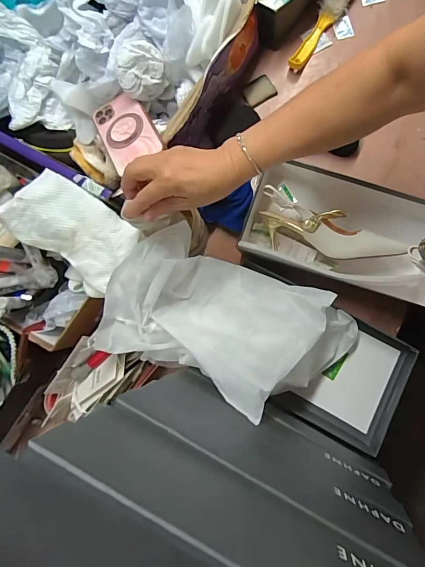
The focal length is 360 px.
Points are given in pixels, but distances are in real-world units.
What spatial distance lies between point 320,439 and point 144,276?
0.315 meters

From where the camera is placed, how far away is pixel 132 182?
0.428 m

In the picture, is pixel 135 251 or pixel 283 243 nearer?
pixel 135 251

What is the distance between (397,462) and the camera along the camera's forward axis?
1266 millimetres

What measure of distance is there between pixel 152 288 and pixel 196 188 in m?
0.150

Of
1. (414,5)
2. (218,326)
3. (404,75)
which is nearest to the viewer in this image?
(404,75)

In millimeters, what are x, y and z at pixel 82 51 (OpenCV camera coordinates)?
(-170, -325, 485)

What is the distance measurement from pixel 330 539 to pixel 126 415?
0.182 meters

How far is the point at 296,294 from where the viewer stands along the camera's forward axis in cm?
50.9

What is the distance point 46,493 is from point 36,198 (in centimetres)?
36.9

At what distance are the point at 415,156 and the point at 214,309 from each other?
1.438ft

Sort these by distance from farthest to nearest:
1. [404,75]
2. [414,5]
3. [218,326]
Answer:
1. [414,5]
2. [218,326]
3. [404,75]

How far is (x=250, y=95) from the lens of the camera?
0.608 meters

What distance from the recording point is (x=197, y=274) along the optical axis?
1.792ft

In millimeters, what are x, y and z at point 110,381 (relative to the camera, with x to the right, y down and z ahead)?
(-117, 110, 538)

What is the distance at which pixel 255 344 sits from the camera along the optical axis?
0.488 meters

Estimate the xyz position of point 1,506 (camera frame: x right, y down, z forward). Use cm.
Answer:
(-9.3, 9.8, 21.9)

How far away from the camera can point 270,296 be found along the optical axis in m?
0.507

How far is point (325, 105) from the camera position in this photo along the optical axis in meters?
0.331

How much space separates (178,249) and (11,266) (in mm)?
230

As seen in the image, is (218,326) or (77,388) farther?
(77,388)

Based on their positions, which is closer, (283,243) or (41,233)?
(41,233)

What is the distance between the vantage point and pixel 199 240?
0.588m
